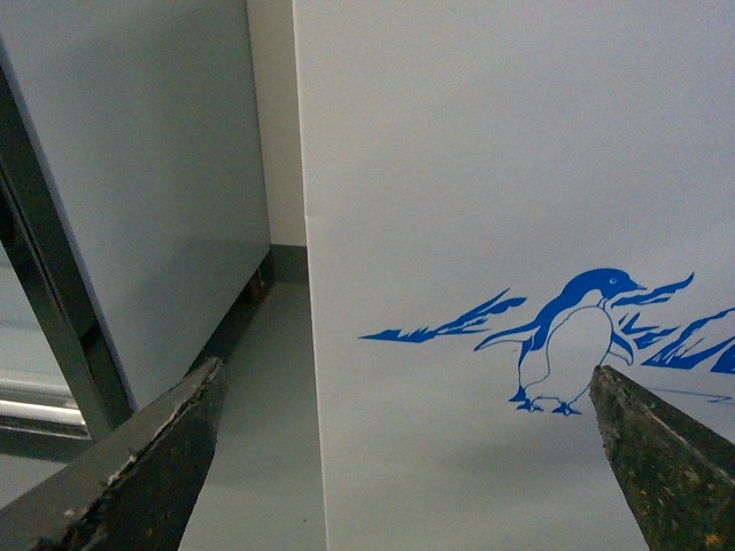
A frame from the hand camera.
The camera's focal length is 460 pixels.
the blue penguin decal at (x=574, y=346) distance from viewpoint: 30 cm
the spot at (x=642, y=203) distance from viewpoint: 25 cm
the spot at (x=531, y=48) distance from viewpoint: 22 cm
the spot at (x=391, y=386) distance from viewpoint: 35 cm
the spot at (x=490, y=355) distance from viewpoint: 32 cm
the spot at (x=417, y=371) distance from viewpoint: 34 cm
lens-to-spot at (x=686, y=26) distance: 21 cm
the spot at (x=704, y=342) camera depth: 29 cm
